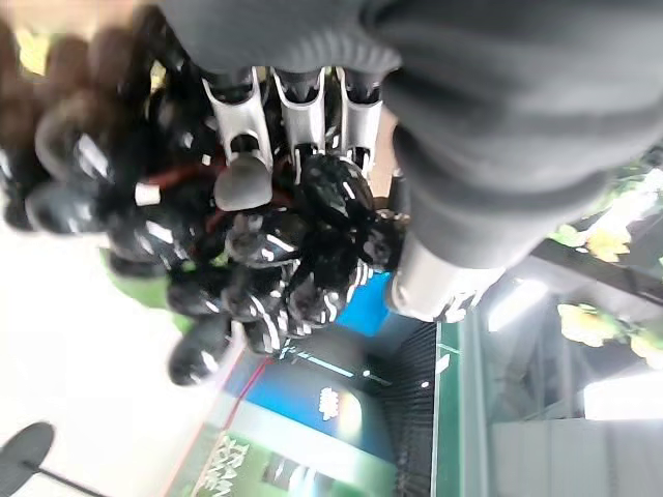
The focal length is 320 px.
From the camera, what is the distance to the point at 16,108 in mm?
104

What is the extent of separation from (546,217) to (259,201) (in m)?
0.08

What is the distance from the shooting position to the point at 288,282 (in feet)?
0.40

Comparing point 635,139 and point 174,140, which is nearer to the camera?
point 635,139

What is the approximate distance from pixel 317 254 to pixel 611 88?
0.09 meters

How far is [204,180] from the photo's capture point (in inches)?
4.95

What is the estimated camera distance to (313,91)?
0.405 feet

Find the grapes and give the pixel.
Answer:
(259, 259)

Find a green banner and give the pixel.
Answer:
(223, 462)

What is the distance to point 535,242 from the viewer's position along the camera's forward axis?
7.2 cm

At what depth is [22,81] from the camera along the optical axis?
0.11 meters

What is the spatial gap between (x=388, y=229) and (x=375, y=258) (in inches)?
0.42

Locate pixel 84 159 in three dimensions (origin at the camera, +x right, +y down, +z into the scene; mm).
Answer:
(-77, -32, 98)

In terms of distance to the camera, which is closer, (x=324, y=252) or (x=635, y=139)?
(x=635, y=139)

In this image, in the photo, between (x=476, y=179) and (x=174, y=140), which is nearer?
(x=476, y=179)

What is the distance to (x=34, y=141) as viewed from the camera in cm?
10.2

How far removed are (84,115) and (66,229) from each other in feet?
0.12

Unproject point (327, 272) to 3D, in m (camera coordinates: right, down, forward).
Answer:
(-0.004, 0.002, 0.111)

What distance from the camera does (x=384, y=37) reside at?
0.172ft
